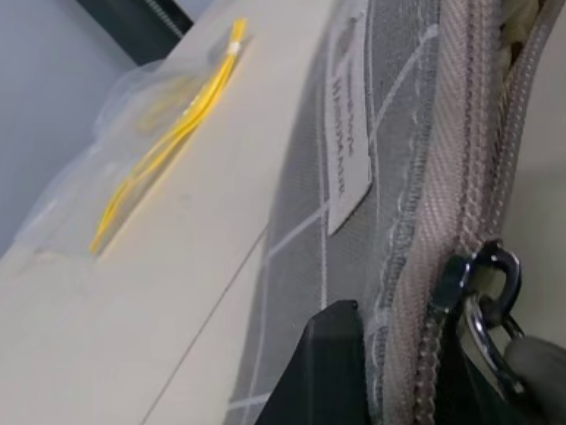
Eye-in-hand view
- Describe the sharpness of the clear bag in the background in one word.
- Blurry
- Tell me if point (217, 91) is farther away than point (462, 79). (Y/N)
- Y
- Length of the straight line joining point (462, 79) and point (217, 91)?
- ~40 centimeters
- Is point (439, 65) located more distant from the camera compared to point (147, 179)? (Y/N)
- N
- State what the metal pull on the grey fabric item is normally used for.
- It is used to open and close the zipper.
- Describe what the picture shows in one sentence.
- A grey checked fabric pouch with a zipper and a sewn-on label is seen close up on a pale surface, with a clear plastic bag with a yellow strip behind it.
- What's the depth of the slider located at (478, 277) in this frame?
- ~7 centimeters
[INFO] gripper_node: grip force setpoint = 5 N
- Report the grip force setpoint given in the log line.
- 5 N
